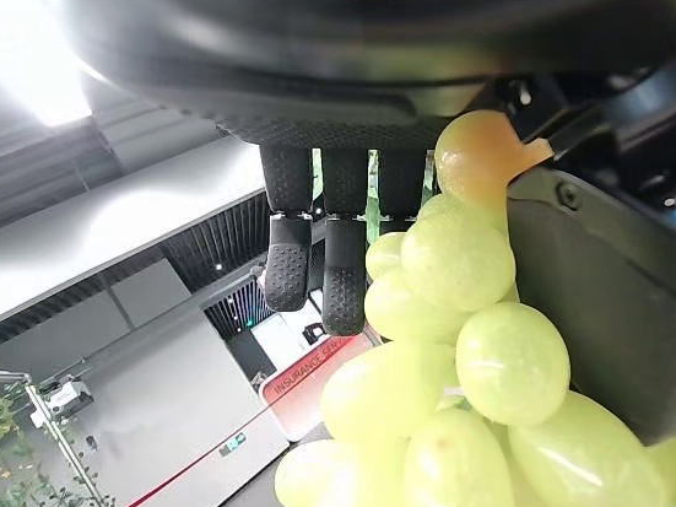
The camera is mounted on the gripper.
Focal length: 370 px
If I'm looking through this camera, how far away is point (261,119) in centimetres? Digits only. 7.4
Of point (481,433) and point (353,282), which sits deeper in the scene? point (353,282)
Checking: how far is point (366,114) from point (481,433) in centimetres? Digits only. 6.5
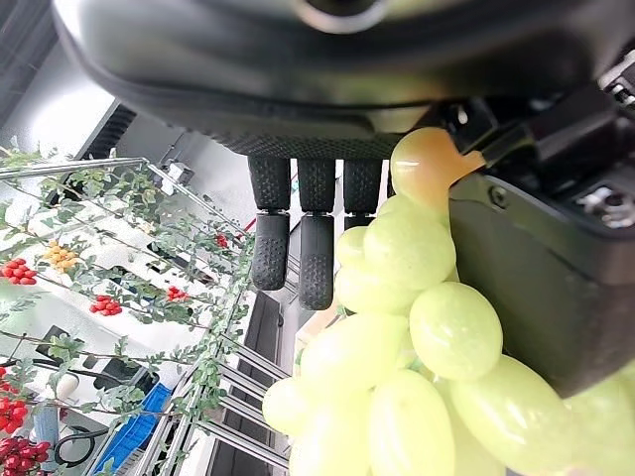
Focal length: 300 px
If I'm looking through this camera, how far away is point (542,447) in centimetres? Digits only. 6.4
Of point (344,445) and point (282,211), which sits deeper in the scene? point (282,211)
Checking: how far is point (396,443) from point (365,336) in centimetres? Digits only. 2.5
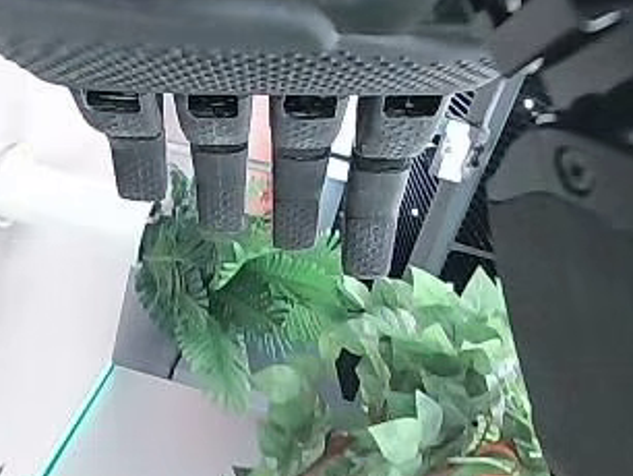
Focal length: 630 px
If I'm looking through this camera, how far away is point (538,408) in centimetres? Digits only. 9.7
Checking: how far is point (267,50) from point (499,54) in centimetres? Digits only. 2.3
